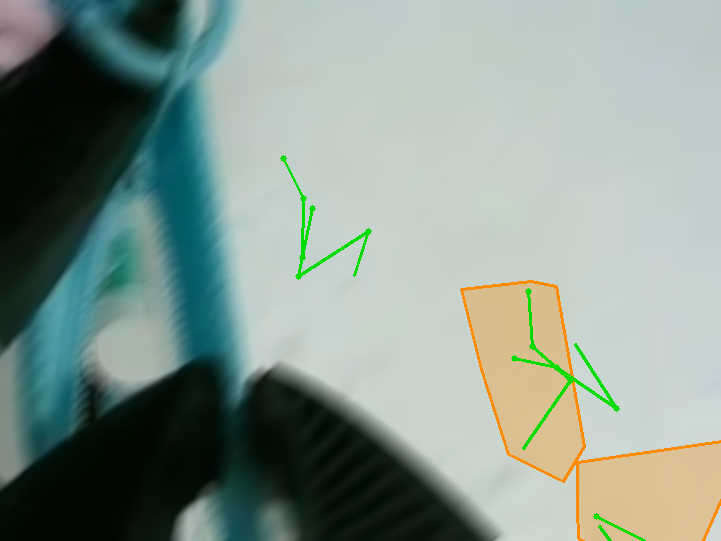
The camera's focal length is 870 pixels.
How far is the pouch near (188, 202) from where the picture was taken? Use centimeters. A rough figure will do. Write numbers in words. sixteen centimetres
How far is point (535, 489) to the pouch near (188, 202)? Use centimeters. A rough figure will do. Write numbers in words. twenty centimetres
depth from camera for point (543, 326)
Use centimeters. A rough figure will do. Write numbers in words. thirty-two centimetres
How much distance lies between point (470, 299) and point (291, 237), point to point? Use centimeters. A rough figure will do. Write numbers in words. seven centimetres
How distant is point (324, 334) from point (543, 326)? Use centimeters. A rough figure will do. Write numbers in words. eight centimetres
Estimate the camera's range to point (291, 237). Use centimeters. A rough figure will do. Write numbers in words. thirty-one centimetres
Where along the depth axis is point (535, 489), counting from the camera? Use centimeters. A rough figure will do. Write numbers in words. thirty-one centimetres
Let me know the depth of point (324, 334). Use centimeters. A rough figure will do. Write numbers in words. thirty-one centimetres
